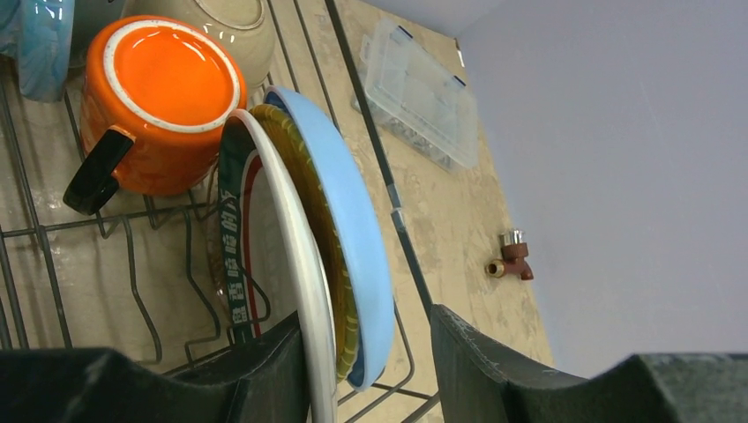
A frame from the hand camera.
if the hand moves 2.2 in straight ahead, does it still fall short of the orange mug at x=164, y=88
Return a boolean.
True
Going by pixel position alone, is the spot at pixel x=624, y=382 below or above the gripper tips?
The spot at pixel x=624, y=382 appears below the gripper tips in the image.
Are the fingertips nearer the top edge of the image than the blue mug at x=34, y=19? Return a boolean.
False.
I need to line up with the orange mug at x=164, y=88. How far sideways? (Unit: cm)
11.8 cm to the left, roughly.
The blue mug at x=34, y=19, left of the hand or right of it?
For the blue mug at x=34, y=19, it's left.
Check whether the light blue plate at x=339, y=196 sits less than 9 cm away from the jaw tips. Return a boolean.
True
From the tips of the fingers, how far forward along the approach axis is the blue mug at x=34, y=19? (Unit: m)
Around 0.111 m to go.
